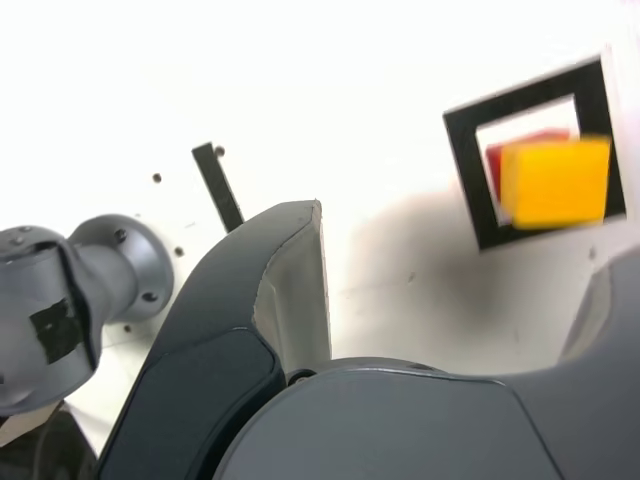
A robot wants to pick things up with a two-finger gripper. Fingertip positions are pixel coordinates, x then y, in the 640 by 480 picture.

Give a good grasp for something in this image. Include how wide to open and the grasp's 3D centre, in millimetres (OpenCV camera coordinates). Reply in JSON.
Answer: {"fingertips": [[465, 175], [627, 184]], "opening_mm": 87, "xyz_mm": [132, -35, 225]}

